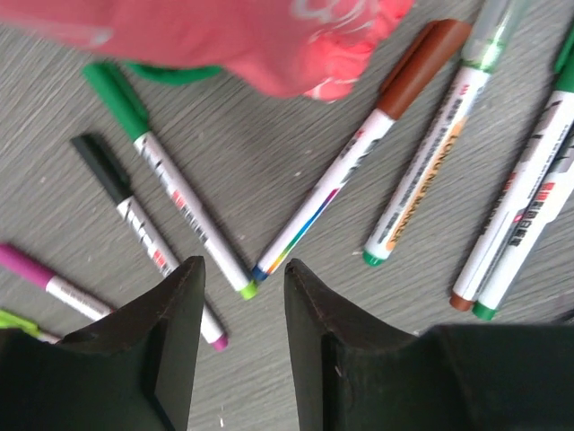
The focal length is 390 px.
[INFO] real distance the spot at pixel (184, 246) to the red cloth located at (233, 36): 0.138 metres.
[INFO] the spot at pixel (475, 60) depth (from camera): 0.154 metres.
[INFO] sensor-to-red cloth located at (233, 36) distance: 0.096 metres.
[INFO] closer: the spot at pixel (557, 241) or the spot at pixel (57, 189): The spot at pixel (557, 241).
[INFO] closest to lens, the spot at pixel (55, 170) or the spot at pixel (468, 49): The spot at pixel (468, 49).
